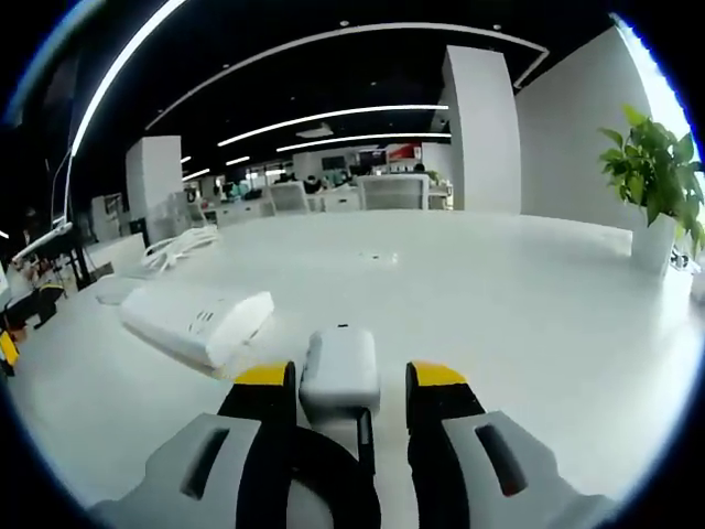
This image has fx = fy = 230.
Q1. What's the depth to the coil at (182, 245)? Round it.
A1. The distance from the camera to the coil at (182, 245) is 0.43 meters.

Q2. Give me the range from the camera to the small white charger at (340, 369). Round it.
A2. The camera is separated from the small white charger at (340, 369) by 0.10 meters.

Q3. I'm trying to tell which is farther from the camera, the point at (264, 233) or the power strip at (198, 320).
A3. Depth comparison of the point at (264, 233) and the power strip at (198, 320): the farther is the point at (264, 233).

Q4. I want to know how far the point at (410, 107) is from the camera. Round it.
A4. From the look of it, the point at (410, 107) is 3.64 meters from the camera.

